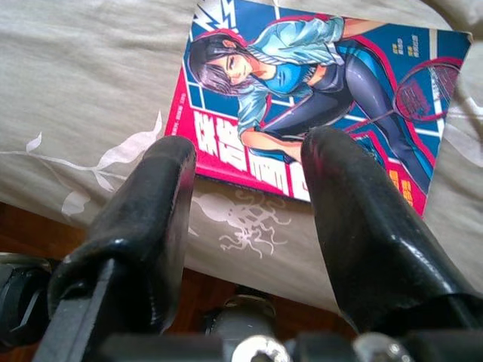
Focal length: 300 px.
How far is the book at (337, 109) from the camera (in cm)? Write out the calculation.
True size ~ 21.4 cm
Edges: (176, 85), (443, 125)
Size in the image = sqrt((443 - 176)**2 + (125 - 85)**2) = 270 px
Depth = focal length * true size / size in the image = 300 * 21.4 / 270 = 23.8 cm
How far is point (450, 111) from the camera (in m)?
0.235
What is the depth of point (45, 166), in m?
0.280
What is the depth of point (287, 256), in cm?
25.2
